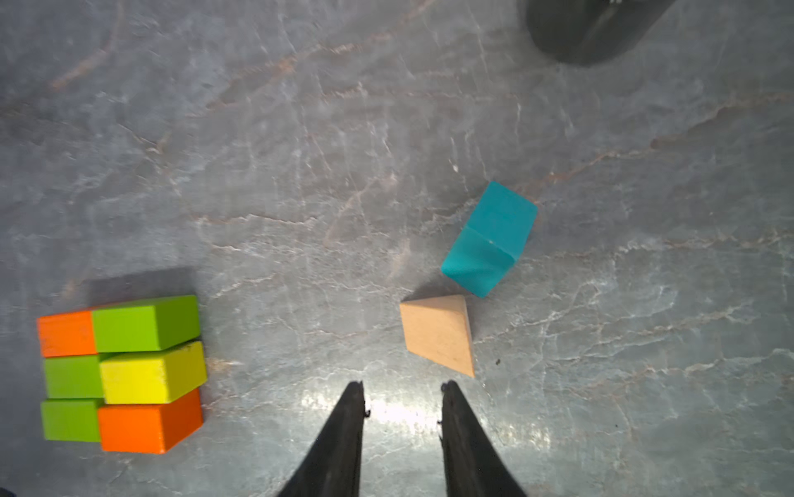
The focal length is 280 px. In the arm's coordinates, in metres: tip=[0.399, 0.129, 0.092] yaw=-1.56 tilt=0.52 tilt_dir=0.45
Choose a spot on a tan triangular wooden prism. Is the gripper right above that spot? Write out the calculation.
Tan triangular wooden prism: at (436, 330)
Going straight down, the gripper lands at: (426, 338)
Gap right in the picture ≈ 0.006 m
Gap up in the picture ≈ 0.006 m
Picture right, in the arm's axes = (cos(yaw), sin(yaw)) = (cos(-1.56), sin(-1.56)) = (0.011, -1.000)
Picture up, in the arm's axes = (-sin(yaw), cos(yaw)) = (1.000, 0.011)
Move = gap right * picture right + gap up * picture up = 0.006 * (0.011, -1.000) + 0.006 * (1.000, 0.011) = (0.006, -0.006) m
New position = tip + move = (0.399, 0.129) + (0.006, -0.006) = (0.405, 0.123) m
Length of the move = sqrt(0.006^2 + (-0.006)^2) = 0.008 m
Lined up (within 0.02 m)? 0.008 < 0.02, so yes
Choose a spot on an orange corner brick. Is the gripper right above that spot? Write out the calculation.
Orange corner brick: at (144, 428)
Going straight down, the gripper lands at: (426, 338)
Gap right in the picture ≈ -0.193 m
Gap up in the picture ≈ -0.070 m
Picture right, in the arm's axes = (cos(yaw), sin(yaw)) = (cos(-1.56), sin(-1.56)) = (0.011, -1.000)
Picture up, in the arm's axes = (-sin(yaw), cos(yaw)) = (1.000, 0.011)
Move = gap right * picture right + gap up * picture up = -0.193 * (0.011, -1.000) + (-0.070) * (1.000, 0.011) = (-0.072, 0.192) m
New position = tip + move = (0.399, 0.129) + (-0.072, 0.192) = (0.327, 0.321) m
Length of the move = sqrt((-0.072)^2 + 0.192^2) = 0.205 m
Lined up (within 0.02 m)? 0.205 >= 0.02, so no
